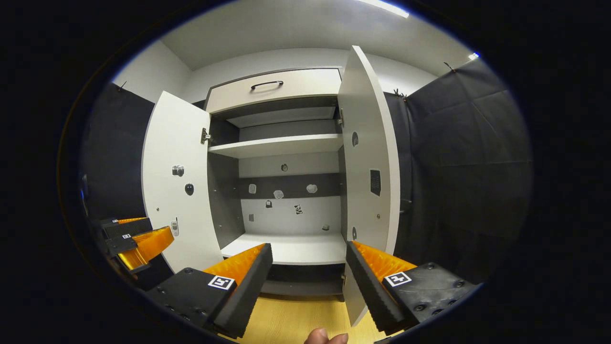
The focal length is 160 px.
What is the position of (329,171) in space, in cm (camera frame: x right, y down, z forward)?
(10.4, -2.3, 68.0)

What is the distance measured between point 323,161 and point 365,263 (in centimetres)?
60.6

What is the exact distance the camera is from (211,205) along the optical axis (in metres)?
0.45

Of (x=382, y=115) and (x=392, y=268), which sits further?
(x=382, y=115)

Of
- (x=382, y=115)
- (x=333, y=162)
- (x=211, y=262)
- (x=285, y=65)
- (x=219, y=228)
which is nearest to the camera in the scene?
(x=382, y=115)

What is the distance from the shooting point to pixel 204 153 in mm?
418

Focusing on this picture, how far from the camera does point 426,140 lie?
0.70m

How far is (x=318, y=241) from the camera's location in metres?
0.59

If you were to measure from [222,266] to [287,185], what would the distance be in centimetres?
60.6

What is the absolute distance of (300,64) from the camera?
0.94 metres

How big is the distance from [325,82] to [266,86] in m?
0.19

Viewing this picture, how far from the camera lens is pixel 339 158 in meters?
0.62

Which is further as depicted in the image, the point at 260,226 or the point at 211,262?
the point at 260,226

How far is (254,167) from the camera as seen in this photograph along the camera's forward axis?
27.26 inches

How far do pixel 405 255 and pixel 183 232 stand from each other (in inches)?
48.04

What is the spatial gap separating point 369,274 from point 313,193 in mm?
608

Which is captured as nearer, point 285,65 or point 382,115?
point 382,115

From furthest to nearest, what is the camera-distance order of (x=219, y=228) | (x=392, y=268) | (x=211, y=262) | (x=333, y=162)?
(x=333, y=162) > (x=219, y=228) > (x=211, y=262) > (x=392, y=268)

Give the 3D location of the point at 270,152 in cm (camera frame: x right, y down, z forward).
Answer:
(-14.0, -10.5, 58.4)

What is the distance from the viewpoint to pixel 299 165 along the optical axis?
2.253 ft

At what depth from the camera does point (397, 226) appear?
0.16 meters

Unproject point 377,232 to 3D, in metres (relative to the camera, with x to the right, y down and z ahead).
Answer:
(0.104, 0.095, 0.192)

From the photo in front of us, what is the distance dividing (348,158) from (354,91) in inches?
7.59
